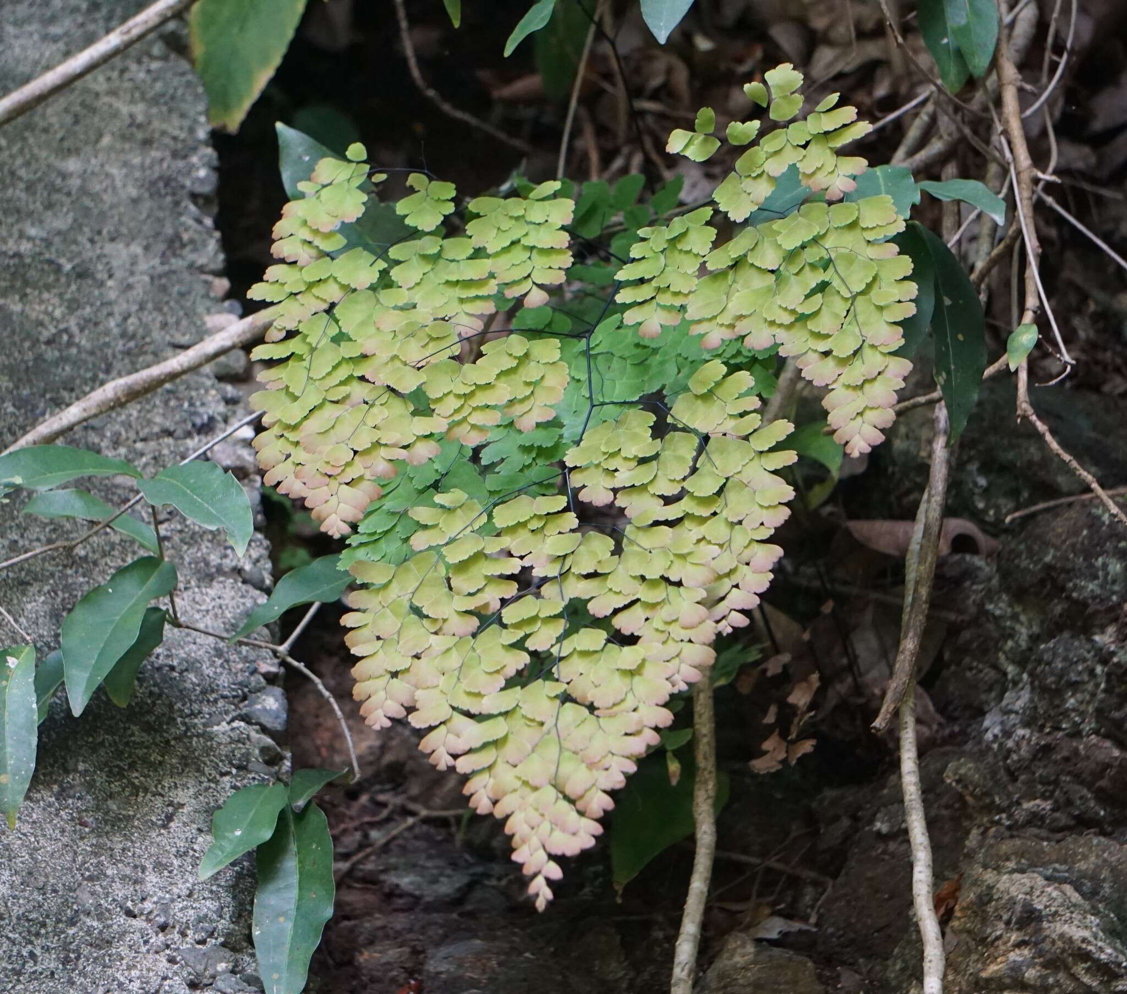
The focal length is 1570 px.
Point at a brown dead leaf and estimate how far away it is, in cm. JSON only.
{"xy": [903, 537], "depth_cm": 83.8}
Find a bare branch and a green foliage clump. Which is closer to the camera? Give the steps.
Bare branch: pixel (920, 570), depth: about 71.7 cm
Green foliage clump: pixel (568, 437), depth: about 63.9 cm
Depths: 63.9 < 71.7
Closer: green foliage clump
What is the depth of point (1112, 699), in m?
0.712
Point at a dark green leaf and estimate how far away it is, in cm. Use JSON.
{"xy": [955, 333], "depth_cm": 67.7}
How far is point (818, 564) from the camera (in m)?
0.871
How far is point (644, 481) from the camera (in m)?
0.609
